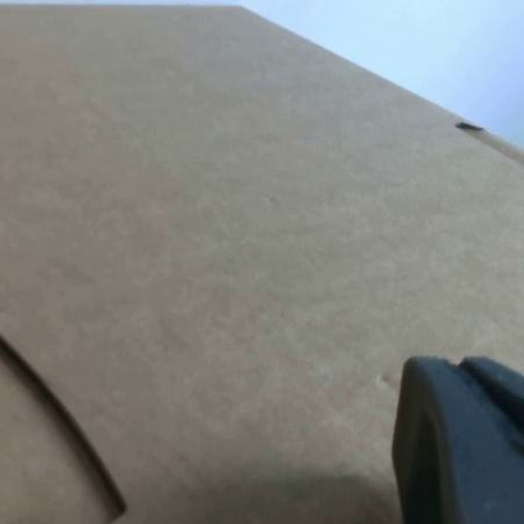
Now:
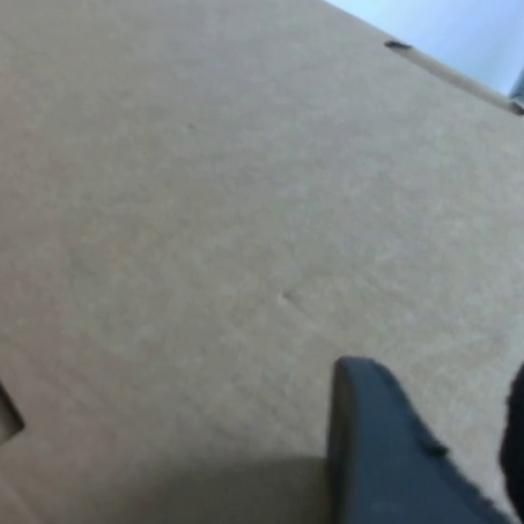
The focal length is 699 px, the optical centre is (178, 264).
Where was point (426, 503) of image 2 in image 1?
on the gripper
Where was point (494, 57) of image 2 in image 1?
out of view
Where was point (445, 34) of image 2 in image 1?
[523, 80]
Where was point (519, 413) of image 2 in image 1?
on the gripper
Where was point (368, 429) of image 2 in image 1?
on the gripper
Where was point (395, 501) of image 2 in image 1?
on the gripper
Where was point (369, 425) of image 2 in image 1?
on the gripper
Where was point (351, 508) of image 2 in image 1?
on the gripper
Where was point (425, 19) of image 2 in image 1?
[504, 63]
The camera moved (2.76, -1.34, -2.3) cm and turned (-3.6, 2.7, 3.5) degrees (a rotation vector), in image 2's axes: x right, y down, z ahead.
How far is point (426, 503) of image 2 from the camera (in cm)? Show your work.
Same point in image 1: it moves with the camera, so can't triangulate
Depth by eye ≈ 7.0 cm
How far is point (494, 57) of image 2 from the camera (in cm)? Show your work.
Same point in image 1: out of view, so can't triangulate
Depth by eye ≈ 98.8 cm
